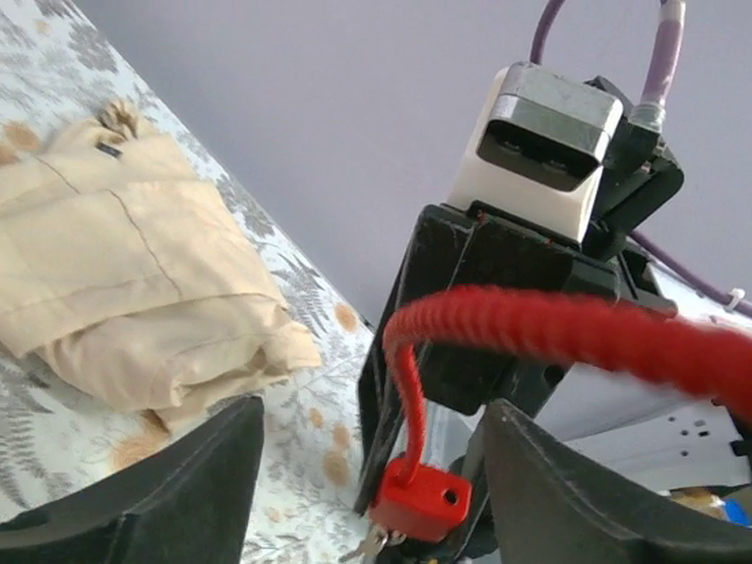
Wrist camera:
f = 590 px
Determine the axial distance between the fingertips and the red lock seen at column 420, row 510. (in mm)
7 mm
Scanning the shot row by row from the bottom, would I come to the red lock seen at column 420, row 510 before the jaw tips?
Yes
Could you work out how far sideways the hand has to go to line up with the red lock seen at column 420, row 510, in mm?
Right: 16 mm
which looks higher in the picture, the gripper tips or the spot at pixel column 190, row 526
The gripper tips
